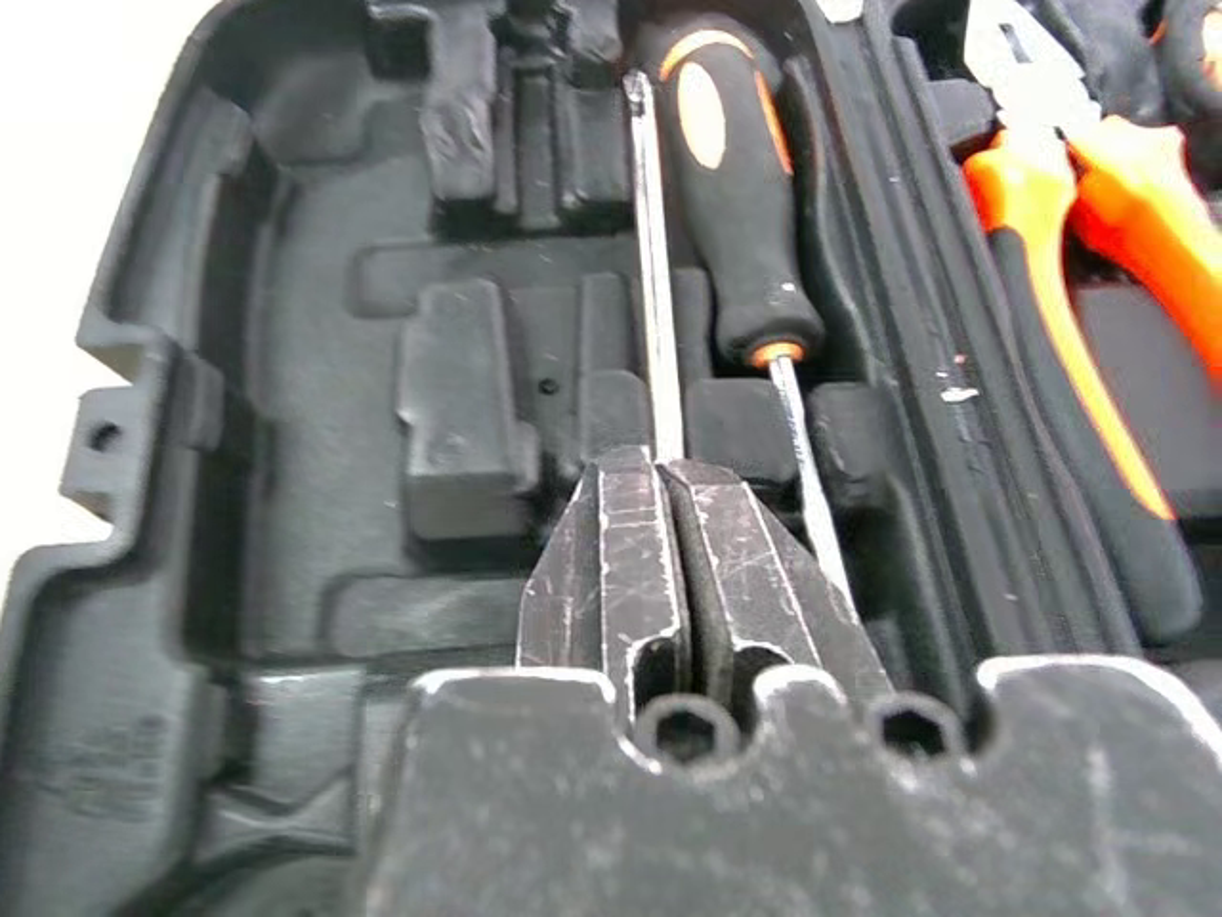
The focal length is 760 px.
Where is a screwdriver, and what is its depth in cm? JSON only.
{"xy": [732, 167], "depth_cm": 15.0}
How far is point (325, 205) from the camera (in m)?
0.165
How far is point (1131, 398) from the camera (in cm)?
13.4
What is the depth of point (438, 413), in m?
0.127
